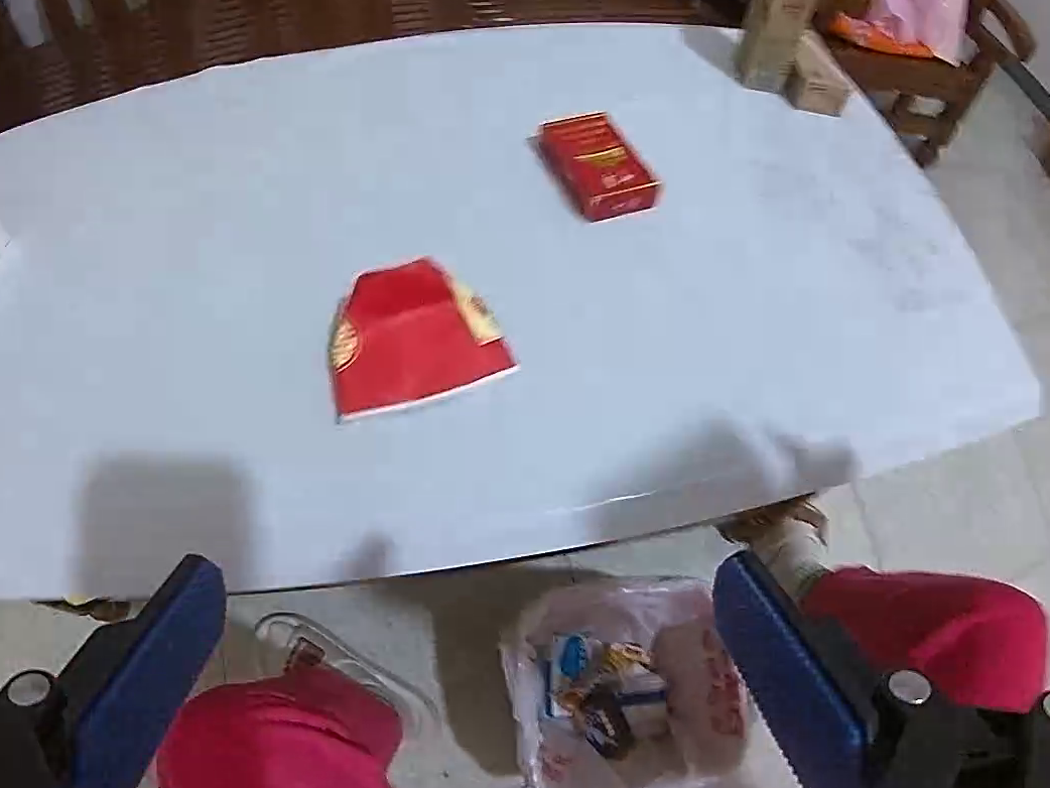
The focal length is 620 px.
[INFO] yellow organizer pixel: no yellow organizer in view
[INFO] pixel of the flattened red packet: (418,340)
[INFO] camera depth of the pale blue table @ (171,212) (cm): 42.6
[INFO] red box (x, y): (600,166)
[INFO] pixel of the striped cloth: no striped cloth in view
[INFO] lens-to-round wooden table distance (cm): not in view
